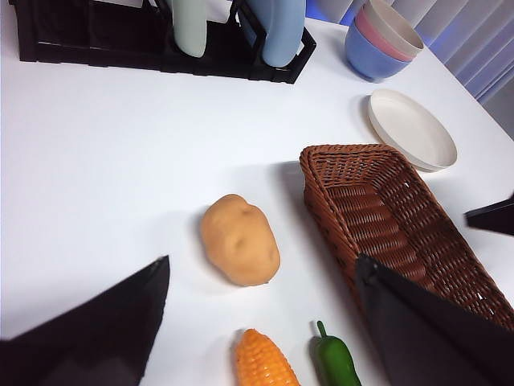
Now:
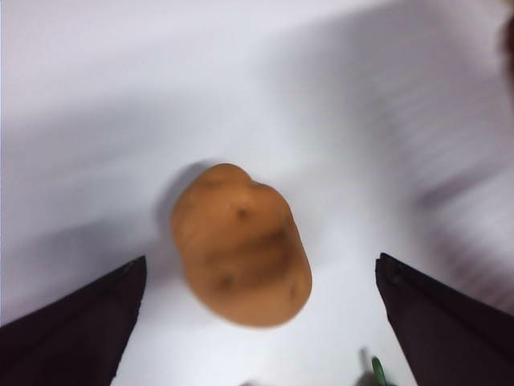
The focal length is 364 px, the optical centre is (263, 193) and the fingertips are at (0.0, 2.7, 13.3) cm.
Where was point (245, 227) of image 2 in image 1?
[245, 219]
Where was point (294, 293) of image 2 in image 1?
[271, 257]
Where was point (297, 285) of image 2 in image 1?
[272, 253]
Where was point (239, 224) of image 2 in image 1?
[243, 217]
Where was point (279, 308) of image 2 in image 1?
[264, 262]
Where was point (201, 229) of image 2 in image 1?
[224, 217]
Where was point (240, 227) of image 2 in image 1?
[243, 218]
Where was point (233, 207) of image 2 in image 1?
[239, 209]
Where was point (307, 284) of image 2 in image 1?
[278, 257]
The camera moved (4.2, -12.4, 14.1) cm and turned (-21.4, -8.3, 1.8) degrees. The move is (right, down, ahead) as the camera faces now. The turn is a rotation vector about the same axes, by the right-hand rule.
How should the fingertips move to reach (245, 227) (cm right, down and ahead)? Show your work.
In image 1: (245, 219)
Lens distortion: small
With the camera's turn undone = (245, 219) rotated by (21.4, 8.3, -1.8) degrees = (297, 79)
Shift in y = 79 - 227 = -148 px
Pixels from centre = 79 - 193 = -114 px
Depth = (focal length * move down - pixels from centre * move ahead) / shift = (364 * (-12.4) - (-114) * 14.1) / (-148) = (-4513.6 - (-1607.4)) / (-148) = -2906.2 / (-148) = 19.6 cm
Right of the camera = (x - centre x) * depth / focal length = (245 - 263) * 19.6 / 364 = -1.0 cm
Down from the camera = (y - centre y) * depth / focal length = (227 - 193) * 19.6 / 364 = 1.8 cm
From the fingertips = (right, down, depth) - fingertips = (-1.0, 1.8, 19.6) - (0.0, 2.7, 13.3) = (-1.0, -0.9, 6.3) cm
Would the fingertips close on that exact spot? no
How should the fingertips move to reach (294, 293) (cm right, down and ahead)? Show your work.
In image 1: (271, 257)
Lens distortion: small
With the camera's turn undone = (271, 257) rotated by (21.4, 8.3, -1.8) degrees = (325, 118)
Shift in y = 118 - 293 = -175 px
Pixels from centre = 118 - 193 = -75 px
Depth = (focal length * move down - pixels from centre * move ahead) / shift = (364 * (-12.4) - (-75) * 14.1) / (-175) = (-4513.6 - (-1057.5)) / (-175) = -3456.1 / (-175) = 19.7 cm
Right of the camera = (x - centre x) * depth / focal length = (294 - 263) * 19.7 / 364 = 1.7 cm
Down from the camera = (y - centre y) * depth / focal length = (293 - 193) * 19.7 / 364 = 5.4 cm
From the fingertips = (right, down, depth) - fingertips = (1.7, 5.4, 19.7) - (0.0, 2.7, 13.3) = (1.7, 2.7, 6.4) cm
Would the fingertips close on that exact spot? no
